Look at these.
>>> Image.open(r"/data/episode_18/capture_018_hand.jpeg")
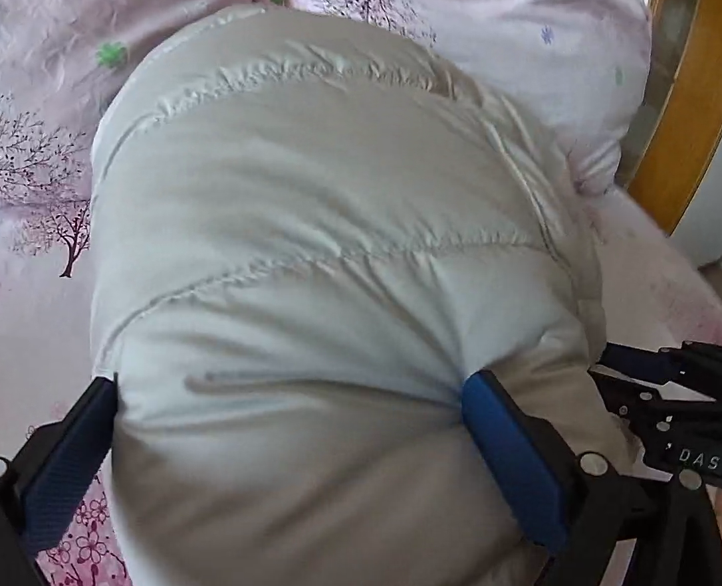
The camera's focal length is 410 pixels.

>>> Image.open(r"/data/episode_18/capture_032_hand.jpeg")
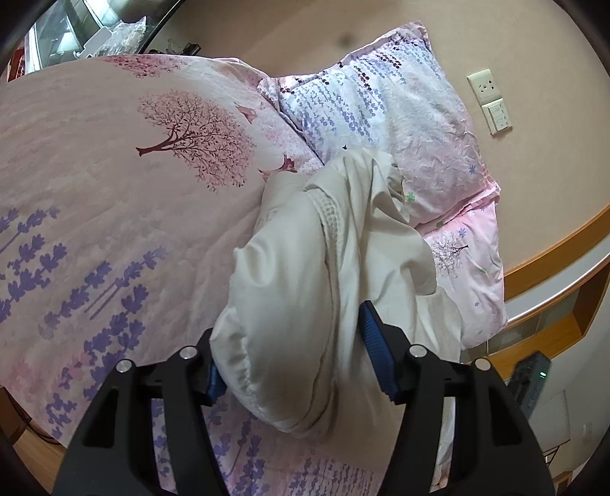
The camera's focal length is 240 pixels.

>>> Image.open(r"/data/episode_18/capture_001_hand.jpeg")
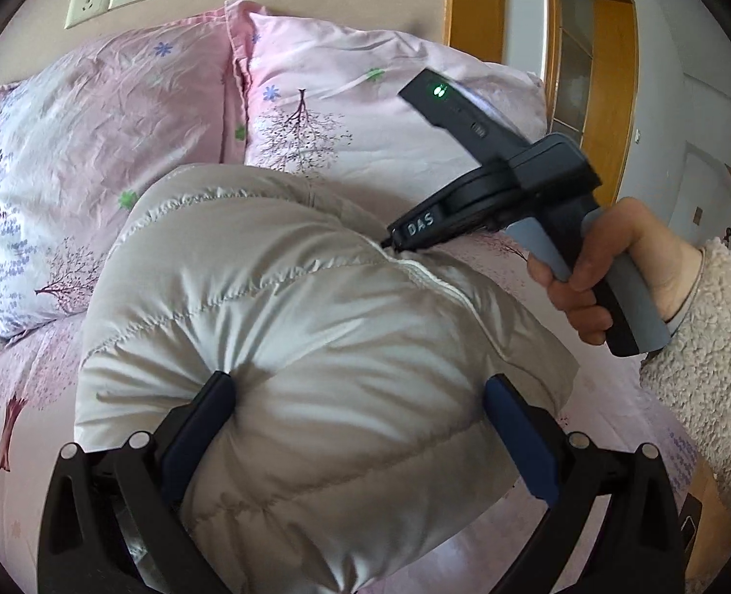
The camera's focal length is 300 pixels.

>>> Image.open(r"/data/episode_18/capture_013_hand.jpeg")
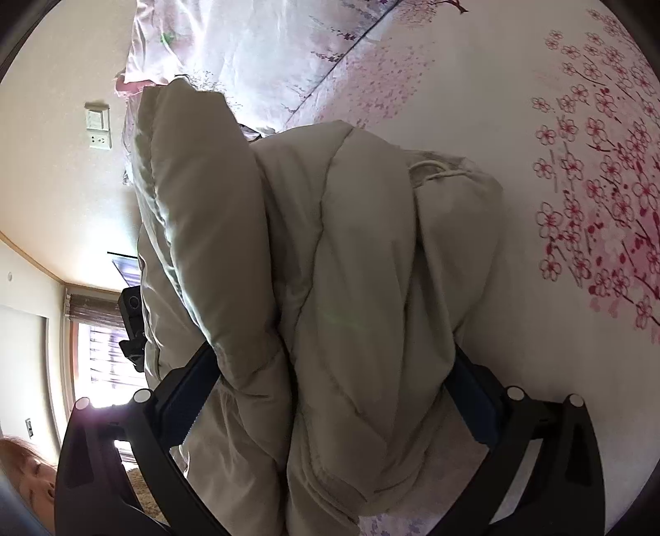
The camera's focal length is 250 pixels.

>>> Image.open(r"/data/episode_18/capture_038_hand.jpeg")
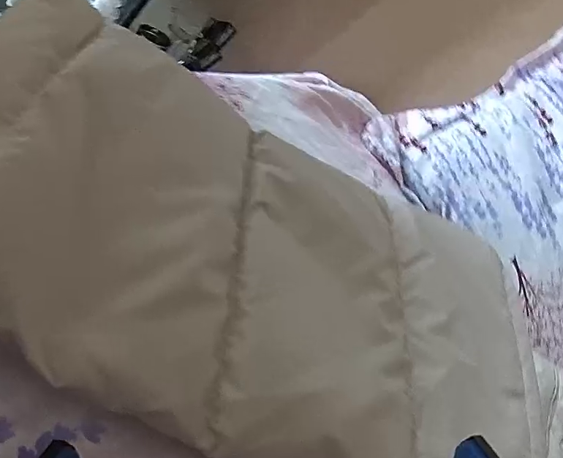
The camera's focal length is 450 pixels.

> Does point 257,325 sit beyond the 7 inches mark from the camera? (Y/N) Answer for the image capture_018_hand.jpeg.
N.
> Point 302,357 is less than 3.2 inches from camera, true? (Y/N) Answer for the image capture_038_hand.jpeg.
N.
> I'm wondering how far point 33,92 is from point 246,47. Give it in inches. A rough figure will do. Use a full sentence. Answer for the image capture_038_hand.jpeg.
As the crow flies, point 246,47 to point 33,92 is 24 inches.
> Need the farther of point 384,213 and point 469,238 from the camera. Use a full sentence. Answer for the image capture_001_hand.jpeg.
Of point 384,213 and point 469,238, the one farther from the camera is point 469,238.
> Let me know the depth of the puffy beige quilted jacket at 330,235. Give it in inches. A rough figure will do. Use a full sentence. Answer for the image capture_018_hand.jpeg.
The image puts the puffy beige quilted jacket at 330,235 at a depth of 4 inches.
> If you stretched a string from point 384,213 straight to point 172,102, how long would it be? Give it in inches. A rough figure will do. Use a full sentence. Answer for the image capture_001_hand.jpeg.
Measured in 3D, the distance from point 384,213 to point 172,102 is 12 inches.
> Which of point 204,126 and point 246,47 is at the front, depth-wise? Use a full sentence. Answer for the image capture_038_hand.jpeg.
Of point 204,126 and point 246,47, nearest the camera position is point 204,126.
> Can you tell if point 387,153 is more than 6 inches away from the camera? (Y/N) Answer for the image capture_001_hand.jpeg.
Y.
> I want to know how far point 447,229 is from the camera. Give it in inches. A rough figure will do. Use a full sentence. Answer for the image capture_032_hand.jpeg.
The estimated depth of point 447,229 from the camera is 22 inches.
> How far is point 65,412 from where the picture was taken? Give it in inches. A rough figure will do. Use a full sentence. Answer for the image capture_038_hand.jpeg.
The camera is separated from point 65,412 by 4 inches.
